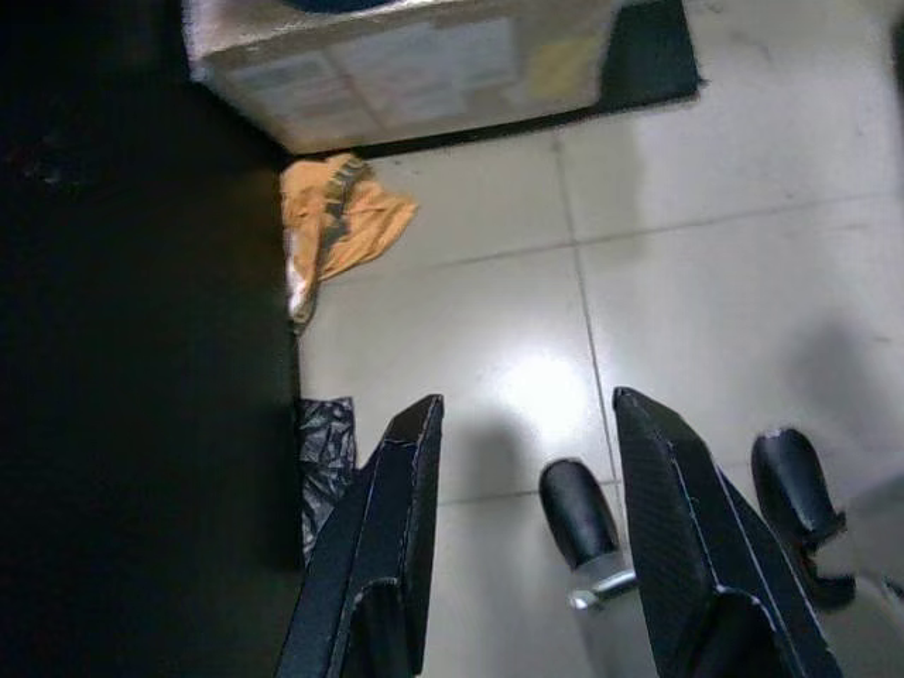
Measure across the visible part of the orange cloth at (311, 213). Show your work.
Actual span ≈ 13.4 cm
Edge pixels: (281, 181), (357, 264)
Apparent span = √((357 - 281)² + (264 - 181)²) = 113 px
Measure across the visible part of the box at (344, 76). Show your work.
Actual span ≈ 40.1 cm
Edge pixels: (195, 76), (599, 76)
Apparent span = 599 - 195 = 404 px
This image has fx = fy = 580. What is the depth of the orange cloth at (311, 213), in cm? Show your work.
Depth = focal length × actual span / apparent span = 580 × 13.4 / 113 = 68.8 cm
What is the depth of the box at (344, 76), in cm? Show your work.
Depth = focal length × actual span / apparent span = 580 × 40.1 / 404 = 57.6 cm
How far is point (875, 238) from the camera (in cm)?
65.9
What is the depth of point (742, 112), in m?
0.694
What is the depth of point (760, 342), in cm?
65.6
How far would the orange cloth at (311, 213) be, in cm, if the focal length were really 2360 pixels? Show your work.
Depth = focal length × actual span / apparent span = 2360 × 13.4 / 113 = 279.9 cm
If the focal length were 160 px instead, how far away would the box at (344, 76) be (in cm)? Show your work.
Depth = focal length × actual span / apparent span = 160 × 40.1 / 404 = 15.9 cm
